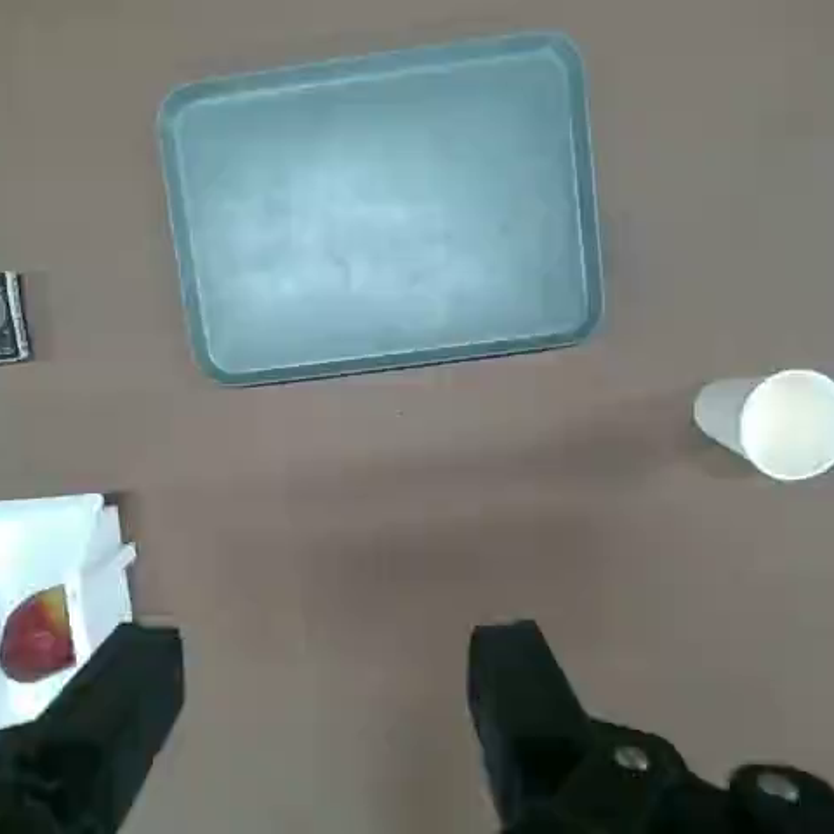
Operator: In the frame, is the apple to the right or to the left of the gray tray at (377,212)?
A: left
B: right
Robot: A
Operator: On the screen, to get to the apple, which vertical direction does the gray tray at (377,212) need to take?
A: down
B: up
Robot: A
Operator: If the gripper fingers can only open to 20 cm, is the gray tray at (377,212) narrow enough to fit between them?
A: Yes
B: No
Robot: B
